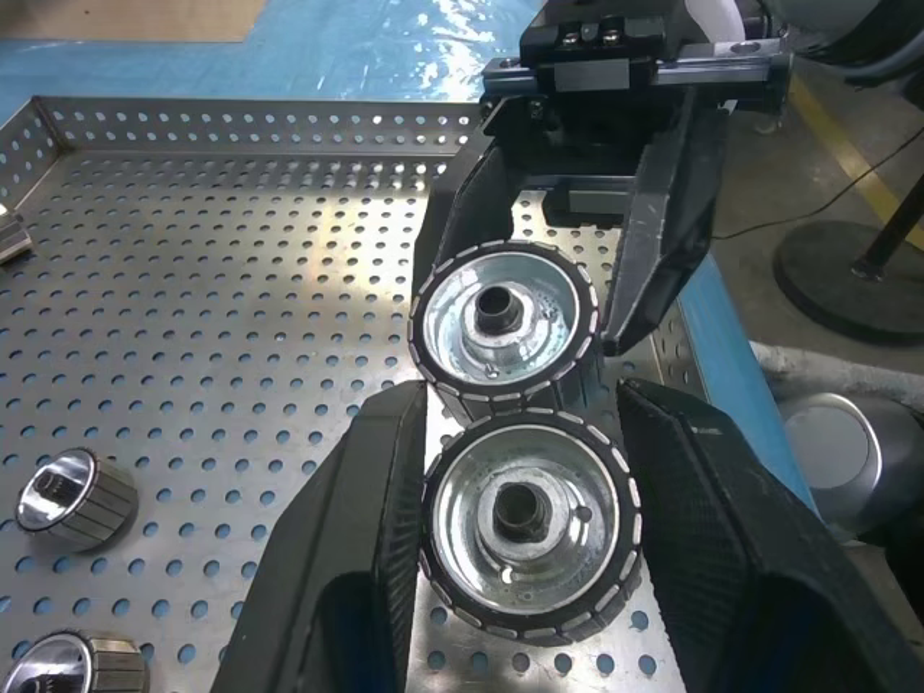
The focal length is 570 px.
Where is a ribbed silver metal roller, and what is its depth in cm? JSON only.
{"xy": [506, 316], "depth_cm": 11.4}
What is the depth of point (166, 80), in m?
0.47
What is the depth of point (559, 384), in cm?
11.1
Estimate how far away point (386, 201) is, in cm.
35.7
